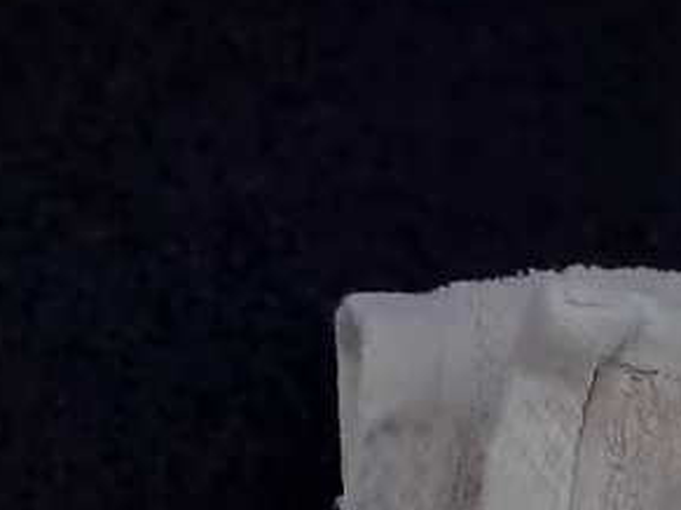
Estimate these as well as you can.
Q1. How far does the camera sit from point (319,111)?
A1. 10.5 inches

Q2. What's the depth of point (265,136) in this frame?
A2. 10.4 inches

Q3. Find how much deeper point (183,382) is than point (427,396) in this image.
A3. 1.6 inches

Q4. I'd like the distance from the camera to point (396,221).
A4. 10.2 inches

Q5. Does point (66,43) fall at a range of less than 16 inches from the camera? Return a boolean.
A5. true

